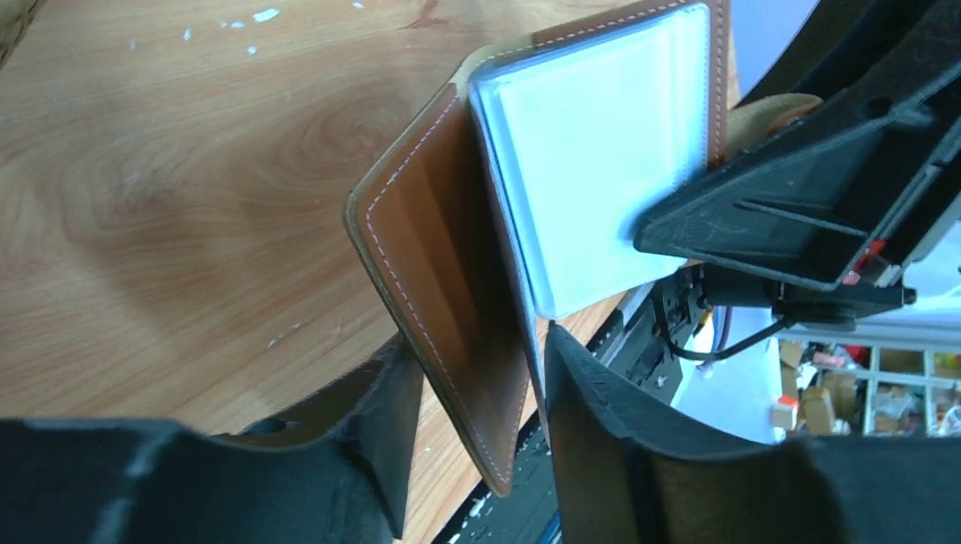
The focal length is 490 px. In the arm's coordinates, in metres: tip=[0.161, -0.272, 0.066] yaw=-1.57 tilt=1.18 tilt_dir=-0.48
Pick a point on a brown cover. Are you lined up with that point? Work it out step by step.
Brown cover: at (418, 218)
Spot straight below the gripper: (484, 334)
Gap right in the image ≈ -0.048 m
Gap up in the image ≈ 0.026 m
Image right, in the arm's axes = (cos(yaw), sin(yaw)) = (cos(-1.57), sin(-1.57)) = (0.001, -1.000)
Image up, in the arm's axes = (-sin(yaw), cos(yaw)) = (1.000, 0.001)
Move = gap right × image right + gap up × image up = -0.048 × (0.001, -1.000) + 0.026 × (1.000, 0.001) = (0.026, 0.048) m
Goal = tip + move = (0.161, -0.272) + (0.026, 0.048) = (0.187, -0.224) m
Distance to move = √(0.026² + 0.048²) = 0.055 m
Lined up (within 0.02 m)? 0.055 ≥ 0.02, so no
